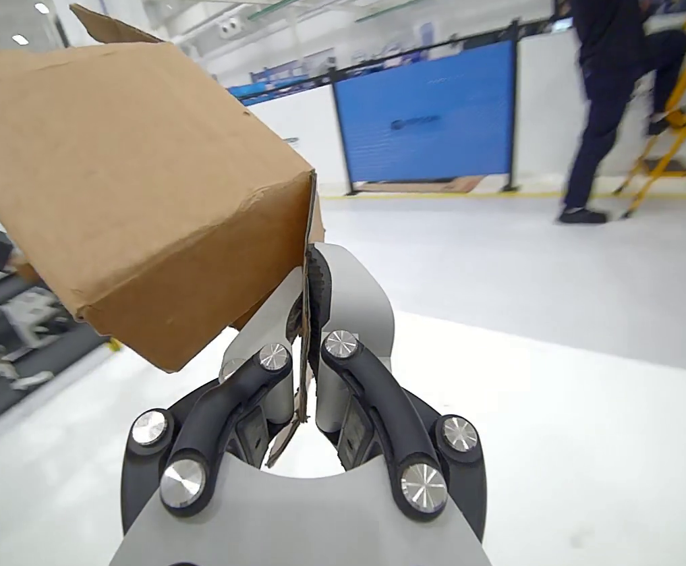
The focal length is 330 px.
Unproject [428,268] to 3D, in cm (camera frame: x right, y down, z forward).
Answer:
(45.6, -6.3, 188.1)

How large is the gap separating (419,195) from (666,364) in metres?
2.076

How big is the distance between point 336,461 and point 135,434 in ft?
1.100

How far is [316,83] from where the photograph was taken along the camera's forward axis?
9.679 feet

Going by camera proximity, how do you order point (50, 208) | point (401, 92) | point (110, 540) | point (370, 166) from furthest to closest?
point (370, 166) > point (401, 92) > point (110, 540) > point (50, 208)

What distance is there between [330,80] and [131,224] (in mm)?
3311

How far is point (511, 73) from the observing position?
7.377 feet

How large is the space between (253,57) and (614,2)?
4.274m

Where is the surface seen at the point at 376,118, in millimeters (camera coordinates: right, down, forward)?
(269, -1441, 2867)

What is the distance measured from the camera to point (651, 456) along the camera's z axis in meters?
0.308

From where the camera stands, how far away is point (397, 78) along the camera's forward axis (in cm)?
262.0

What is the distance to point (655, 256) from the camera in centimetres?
160.8

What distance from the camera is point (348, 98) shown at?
2.884 metres

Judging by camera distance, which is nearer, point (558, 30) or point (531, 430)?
point (531, 430)

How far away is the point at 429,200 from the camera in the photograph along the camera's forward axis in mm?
2741

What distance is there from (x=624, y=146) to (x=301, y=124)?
2.652 meters

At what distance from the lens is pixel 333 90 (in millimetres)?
2910

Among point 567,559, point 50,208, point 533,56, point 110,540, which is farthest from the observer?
point 533,56

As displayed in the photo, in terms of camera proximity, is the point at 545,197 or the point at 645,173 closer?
the point at 645,173

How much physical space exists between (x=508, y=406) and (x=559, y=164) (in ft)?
8.802

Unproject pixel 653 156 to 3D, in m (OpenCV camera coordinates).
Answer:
(1.971, -0.794, 2.049)

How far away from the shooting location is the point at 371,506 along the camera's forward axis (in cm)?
5.9

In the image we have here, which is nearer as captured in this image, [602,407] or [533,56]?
[602,407]
